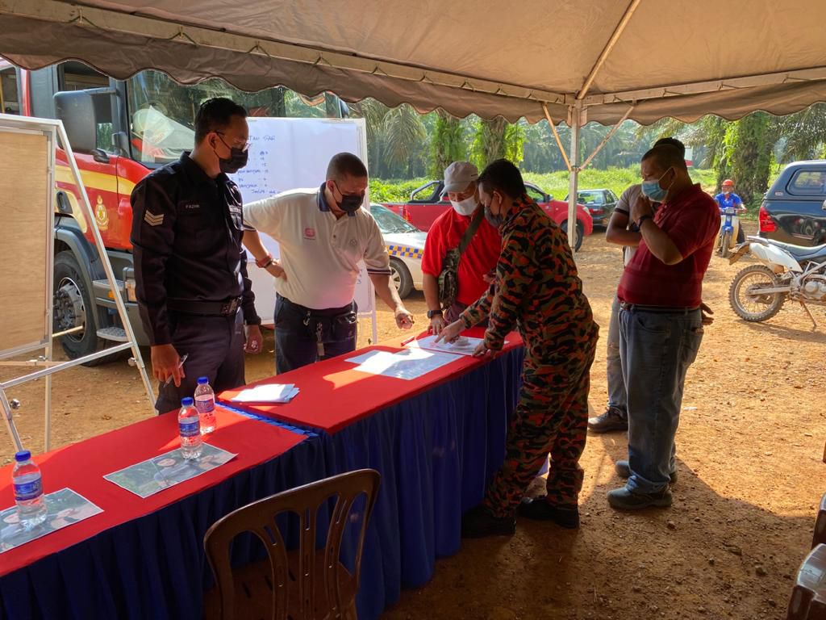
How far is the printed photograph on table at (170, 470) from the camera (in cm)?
159.2
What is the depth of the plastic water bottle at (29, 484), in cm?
133.7
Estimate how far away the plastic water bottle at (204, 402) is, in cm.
189.4
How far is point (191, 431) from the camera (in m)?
1.696
